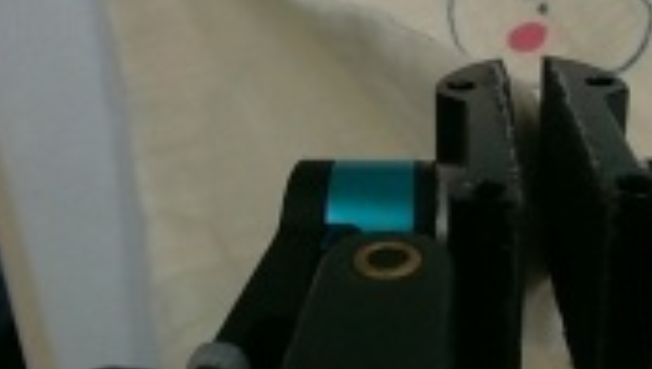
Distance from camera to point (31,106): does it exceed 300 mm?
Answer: no
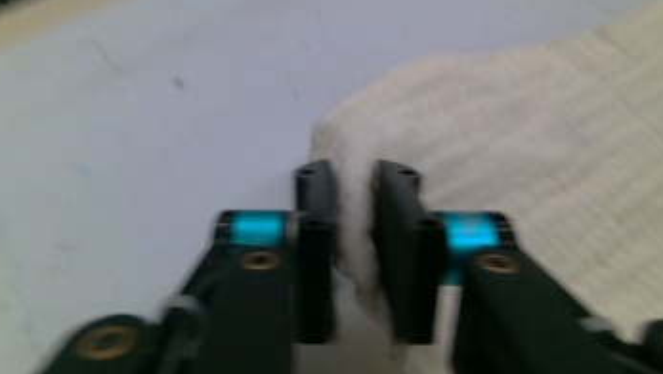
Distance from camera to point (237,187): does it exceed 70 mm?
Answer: yes
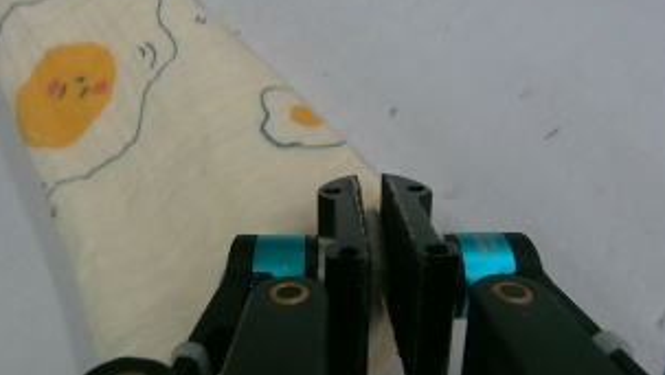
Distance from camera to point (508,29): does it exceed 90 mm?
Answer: yes
